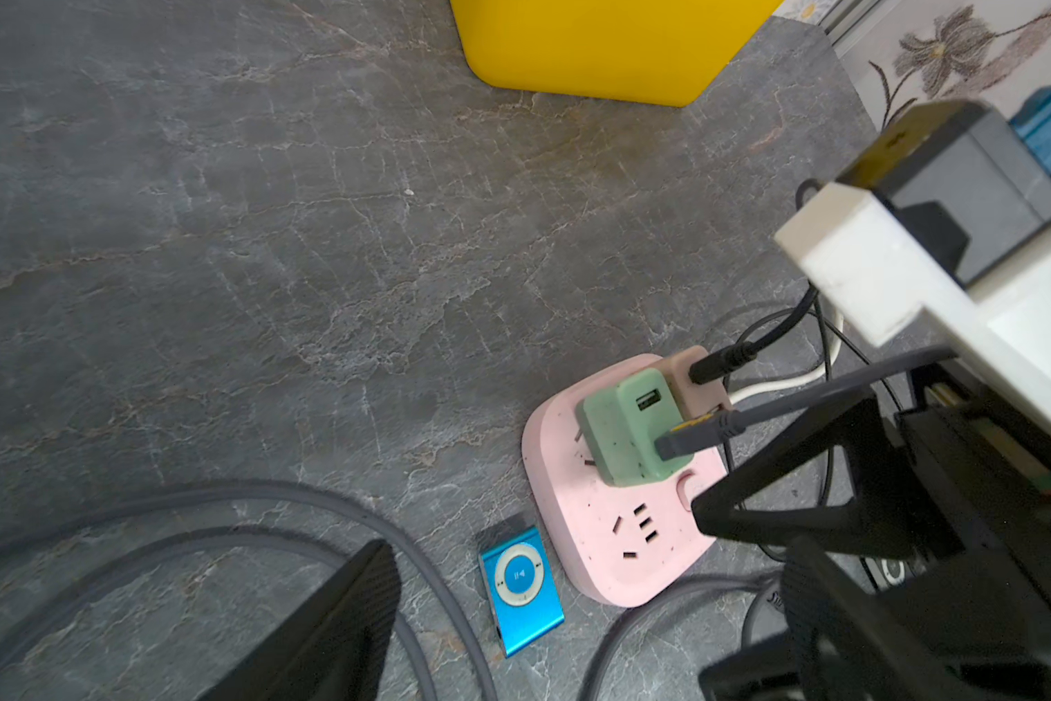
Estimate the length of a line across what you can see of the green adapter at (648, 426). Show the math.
Physical size ~ 4.3 cm
Edge pixels: (591, 451), (680, 413)
Apparent size = sqrt((680 - 591)**2 + (451 - 413)**2) = 97 px
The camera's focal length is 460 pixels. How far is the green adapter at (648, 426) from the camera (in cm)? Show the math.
Distance = focal length * physical size / apparent size = 460 * 4.3 / 97 = 20.4 cm
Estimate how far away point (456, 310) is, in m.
0.25
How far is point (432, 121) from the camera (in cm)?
28.3
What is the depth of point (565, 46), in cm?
29.4
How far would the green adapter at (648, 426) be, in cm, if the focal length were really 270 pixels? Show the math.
Distance = focal length * physical size / apparent size = 270 * 4.3 / 97 = 12.0 cm
